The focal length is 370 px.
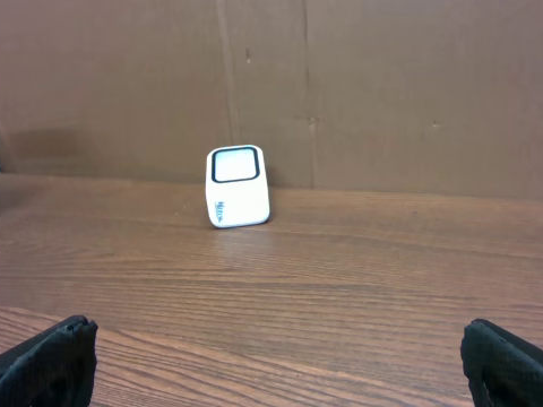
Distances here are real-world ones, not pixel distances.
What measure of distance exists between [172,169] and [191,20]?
0.282m

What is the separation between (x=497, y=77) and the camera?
0.489 meters

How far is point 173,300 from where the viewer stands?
1.338 feet

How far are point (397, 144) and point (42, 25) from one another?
69.8cm

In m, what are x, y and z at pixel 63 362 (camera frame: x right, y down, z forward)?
(-0.047, 0.036, 0.084)

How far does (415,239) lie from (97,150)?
67.3cm

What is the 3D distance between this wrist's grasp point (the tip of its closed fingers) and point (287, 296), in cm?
30.7

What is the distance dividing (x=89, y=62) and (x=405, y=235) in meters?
0.654

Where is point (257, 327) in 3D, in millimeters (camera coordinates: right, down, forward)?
(-13, 121, 359)

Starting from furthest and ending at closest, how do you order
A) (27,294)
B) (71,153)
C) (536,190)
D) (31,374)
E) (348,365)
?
(71,153)
(536,190)
(27,294)
(348,365)
(31,374)

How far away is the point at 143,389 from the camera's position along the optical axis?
0.307m

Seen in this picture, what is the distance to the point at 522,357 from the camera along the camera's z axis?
7.0cm

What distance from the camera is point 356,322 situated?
350 mm

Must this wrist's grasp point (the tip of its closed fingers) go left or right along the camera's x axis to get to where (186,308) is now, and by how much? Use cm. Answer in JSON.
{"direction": "left", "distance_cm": 9.4}

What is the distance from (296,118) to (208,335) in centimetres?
38.9

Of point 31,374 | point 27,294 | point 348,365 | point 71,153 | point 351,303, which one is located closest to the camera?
point 31,374

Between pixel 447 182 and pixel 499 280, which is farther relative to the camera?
pixel 447 182

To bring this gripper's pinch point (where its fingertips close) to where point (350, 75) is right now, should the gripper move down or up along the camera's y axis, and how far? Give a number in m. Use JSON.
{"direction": "up", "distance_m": 0.231}

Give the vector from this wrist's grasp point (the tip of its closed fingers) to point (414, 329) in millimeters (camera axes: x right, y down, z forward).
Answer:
(129, 83, 240)

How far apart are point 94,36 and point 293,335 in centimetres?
64.9

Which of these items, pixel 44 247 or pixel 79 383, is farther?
pixel 44 247

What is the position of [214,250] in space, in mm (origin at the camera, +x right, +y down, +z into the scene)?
(-75, 63, 494)

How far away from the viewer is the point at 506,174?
0.539 m

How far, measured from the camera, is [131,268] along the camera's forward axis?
473 mm

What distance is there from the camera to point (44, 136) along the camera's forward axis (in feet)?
2.752

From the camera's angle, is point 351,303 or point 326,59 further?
point 326,59

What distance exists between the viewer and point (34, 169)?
89.6 cm
